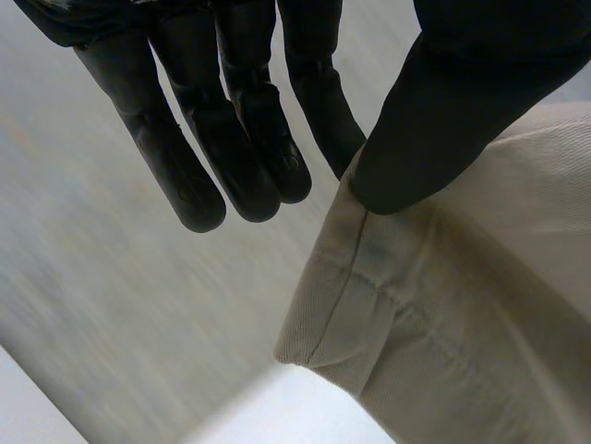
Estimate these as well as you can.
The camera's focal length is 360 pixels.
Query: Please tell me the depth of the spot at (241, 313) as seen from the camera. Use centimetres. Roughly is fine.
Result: about 67 centimetres
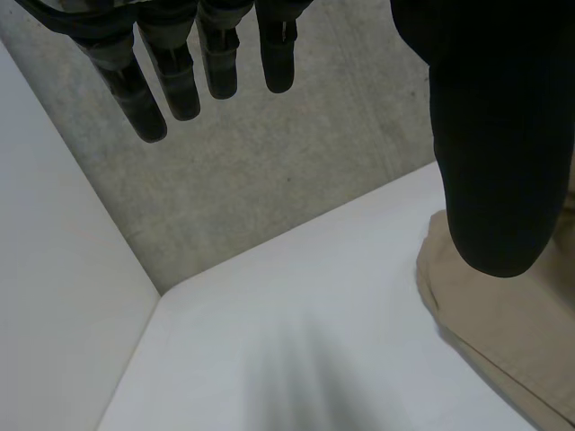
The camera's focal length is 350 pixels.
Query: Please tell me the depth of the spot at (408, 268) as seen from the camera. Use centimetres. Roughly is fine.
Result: about 43 centimetres
